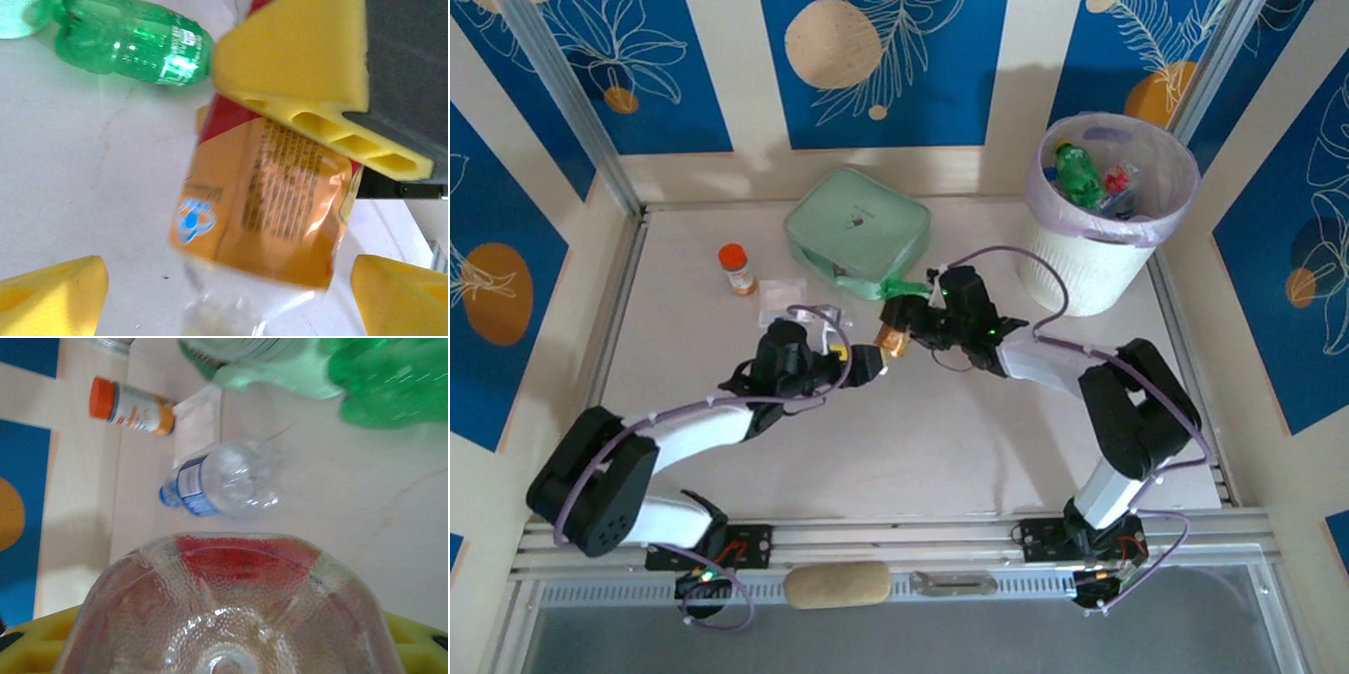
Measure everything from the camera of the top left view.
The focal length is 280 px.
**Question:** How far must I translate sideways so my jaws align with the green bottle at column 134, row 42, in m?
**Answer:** left by 0.066

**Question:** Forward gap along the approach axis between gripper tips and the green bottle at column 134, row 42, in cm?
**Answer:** 14.1

